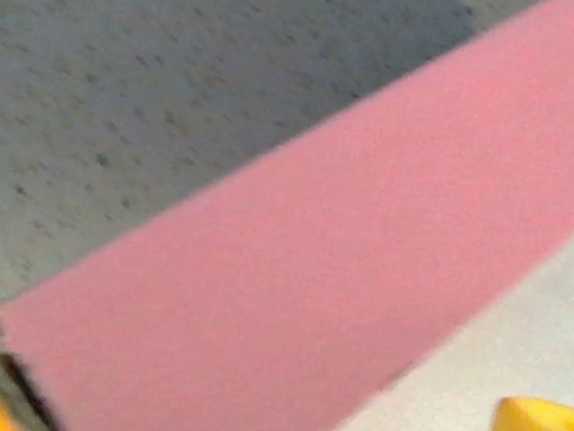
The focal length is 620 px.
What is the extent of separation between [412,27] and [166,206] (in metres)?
0.12

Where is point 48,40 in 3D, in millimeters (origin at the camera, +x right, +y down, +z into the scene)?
(-80, -59, 203)

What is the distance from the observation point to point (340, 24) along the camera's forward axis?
23.4 cm

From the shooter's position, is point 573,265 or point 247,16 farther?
point 573,265

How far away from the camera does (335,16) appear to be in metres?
0.23

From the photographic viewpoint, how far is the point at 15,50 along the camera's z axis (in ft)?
0.66

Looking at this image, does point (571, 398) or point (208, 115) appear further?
point (571, 398)

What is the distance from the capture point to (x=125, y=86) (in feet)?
0.68

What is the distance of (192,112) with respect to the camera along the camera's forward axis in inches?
8.43

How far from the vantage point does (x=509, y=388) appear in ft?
0.77

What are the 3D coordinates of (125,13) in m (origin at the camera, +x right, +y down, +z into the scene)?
(-0.056, -0.070, 0.211)

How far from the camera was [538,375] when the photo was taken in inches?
9.41

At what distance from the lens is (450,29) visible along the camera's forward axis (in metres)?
0.25

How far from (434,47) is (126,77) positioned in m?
0.12

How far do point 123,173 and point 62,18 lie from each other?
5.7cm

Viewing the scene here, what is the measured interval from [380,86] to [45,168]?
12.4 centimetres

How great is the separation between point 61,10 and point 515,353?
20.5 cm

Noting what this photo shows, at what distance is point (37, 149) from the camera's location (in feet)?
0.65

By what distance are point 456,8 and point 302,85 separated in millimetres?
75

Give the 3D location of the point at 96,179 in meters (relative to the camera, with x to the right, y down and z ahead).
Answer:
(-0.063, -0.012, 0.202)
